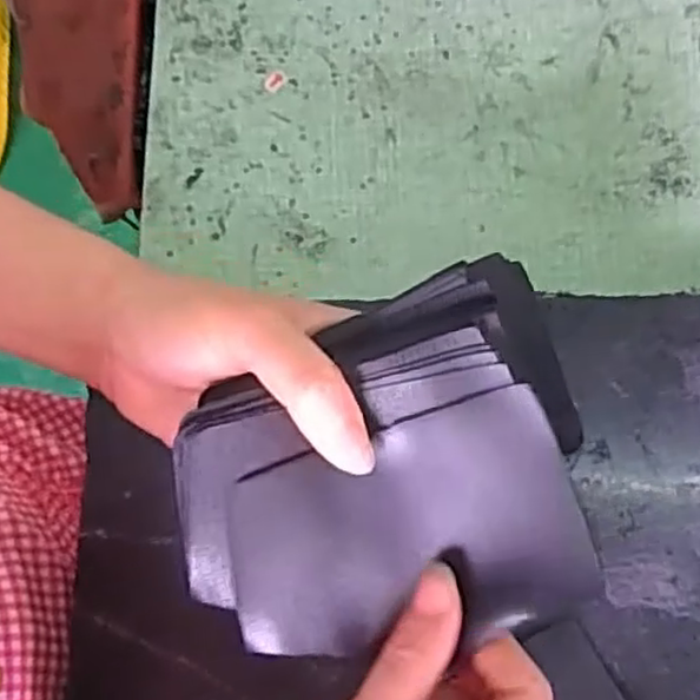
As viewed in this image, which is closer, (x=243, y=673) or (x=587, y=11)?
(x=243, y=673)

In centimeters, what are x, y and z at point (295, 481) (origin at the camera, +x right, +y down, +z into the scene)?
(-1.6, 4.2, 26.0)

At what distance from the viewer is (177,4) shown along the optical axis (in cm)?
42.8

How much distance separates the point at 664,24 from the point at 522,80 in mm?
75

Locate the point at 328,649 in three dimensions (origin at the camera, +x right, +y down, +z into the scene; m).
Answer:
(-0.006, 0.100, 0.266)

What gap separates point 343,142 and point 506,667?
0.258 m

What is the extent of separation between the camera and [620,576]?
31.4cm

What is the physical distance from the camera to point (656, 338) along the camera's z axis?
1.090ft

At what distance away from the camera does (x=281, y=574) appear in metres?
0.265

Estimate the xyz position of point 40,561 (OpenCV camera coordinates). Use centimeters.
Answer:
(-13.7, 9.7, 38.3)

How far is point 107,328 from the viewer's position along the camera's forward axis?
0.283 m

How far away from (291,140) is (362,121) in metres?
0.035

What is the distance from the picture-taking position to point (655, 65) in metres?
0.384

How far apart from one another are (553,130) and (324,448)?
219 mm

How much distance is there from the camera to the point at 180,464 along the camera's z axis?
10.30 inches

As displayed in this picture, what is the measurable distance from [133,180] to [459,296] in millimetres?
224

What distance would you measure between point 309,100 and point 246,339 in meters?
0.194

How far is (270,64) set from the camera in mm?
412

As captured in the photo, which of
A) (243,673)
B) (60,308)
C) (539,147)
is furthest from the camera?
(539,147)

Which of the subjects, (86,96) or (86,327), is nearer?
(86,327)

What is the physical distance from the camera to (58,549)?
1.309ft

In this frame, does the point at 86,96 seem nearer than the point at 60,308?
No

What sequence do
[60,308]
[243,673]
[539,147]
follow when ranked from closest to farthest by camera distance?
[60,308] → [243,673] → [539,147]
